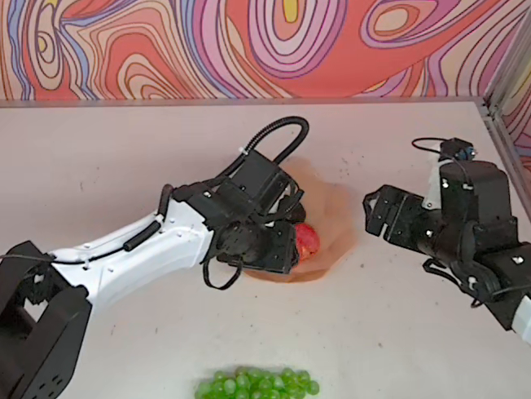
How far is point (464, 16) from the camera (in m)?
1.139
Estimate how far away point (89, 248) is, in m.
0.549
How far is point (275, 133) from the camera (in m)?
0.727
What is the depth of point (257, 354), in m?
0.903
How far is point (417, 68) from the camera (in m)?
1.236
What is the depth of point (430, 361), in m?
0.891
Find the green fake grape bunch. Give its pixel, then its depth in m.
(230, 398), 0.809 m
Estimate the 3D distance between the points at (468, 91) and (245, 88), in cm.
48.6
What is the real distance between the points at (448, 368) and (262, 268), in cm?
34.0
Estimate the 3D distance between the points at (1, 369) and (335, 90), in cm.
96.7
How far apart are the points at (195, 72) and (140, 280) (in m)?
0.716
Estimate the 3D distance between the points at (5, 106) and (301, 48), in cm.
63.4
